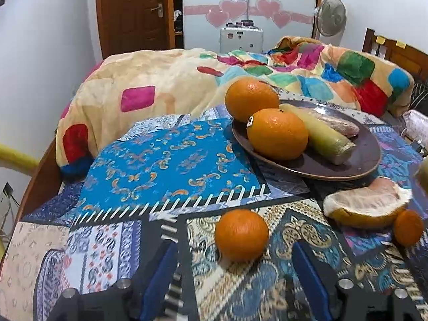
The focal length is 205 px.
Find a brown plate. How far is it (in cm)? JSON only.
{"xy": [364, 162], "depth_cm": 20.1}
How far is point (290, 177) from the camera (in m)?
0.20
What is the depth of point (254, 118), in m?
0.19
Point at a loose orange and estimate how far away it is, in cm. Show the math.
Position in the image: (241, 234)
Edge pixels: (214, 236), (269, 236)
Size in pixels = 269 − 214 = 55 px
Real size ≈ 3.6 cm
Distance from the camera = focal length × real size ÷ size in pixels = 205 × 3.6 ÷ 55 = 13.4 cm
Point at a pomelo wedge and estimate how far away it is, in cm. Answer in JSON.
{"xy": [366, 202], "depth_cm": 15.2}
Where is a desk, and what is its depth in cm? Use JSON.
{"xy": [129, 242], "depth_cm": 14.7}
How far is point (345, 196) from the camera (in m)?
0.17
